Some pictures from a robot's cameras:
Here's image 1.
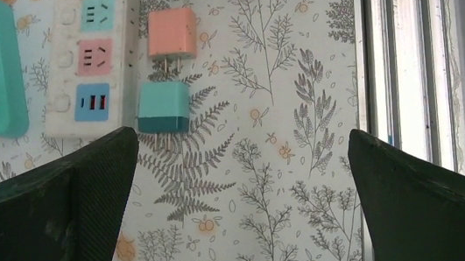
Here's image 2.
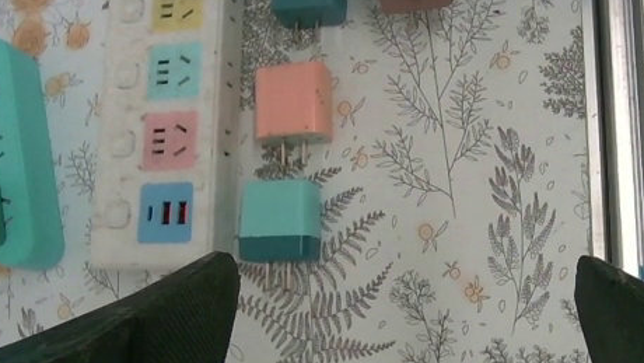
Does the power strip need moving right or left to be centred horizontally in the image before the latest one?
right
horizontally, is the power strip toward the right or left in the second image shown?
left
